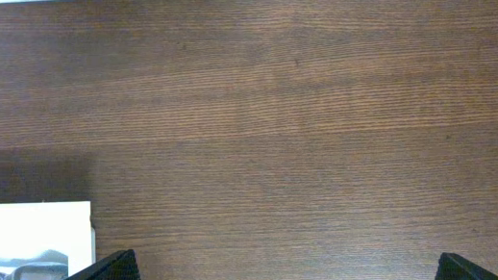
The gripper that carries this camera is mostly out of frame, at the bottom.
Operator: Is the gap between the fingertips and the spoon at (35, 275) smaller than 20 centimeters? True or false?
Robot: False.
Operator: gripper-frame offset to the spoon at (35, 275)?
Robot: 22.7 centimeters to the left / 14.7 centimeters down / 13.5 centimeters forward.
